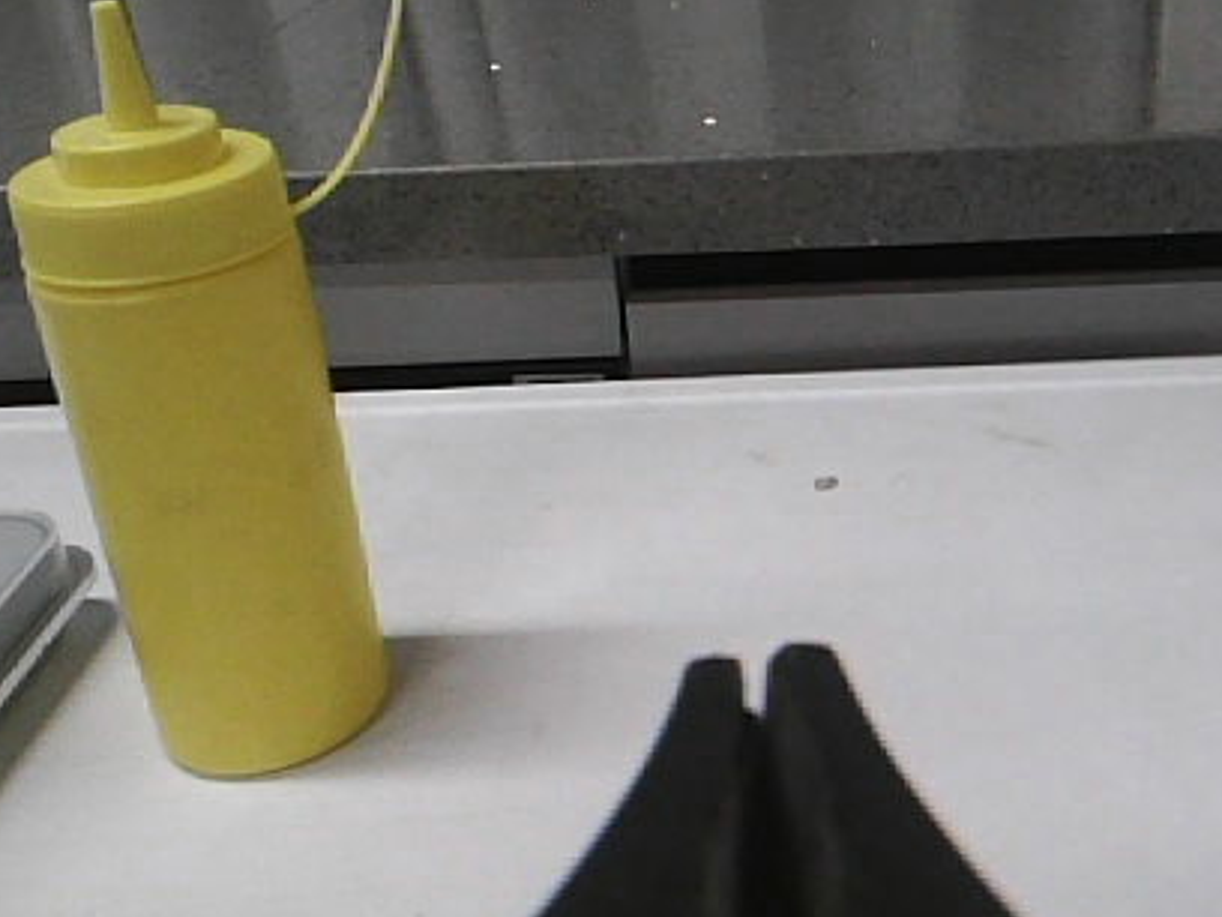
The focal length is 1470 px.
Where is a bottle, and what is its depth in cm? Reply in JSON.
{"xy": [172, 298], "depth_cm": 33.7}
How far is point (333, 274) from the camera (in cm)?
60.2
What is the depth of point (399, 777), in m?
0.394
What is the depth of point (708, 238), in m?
0.577
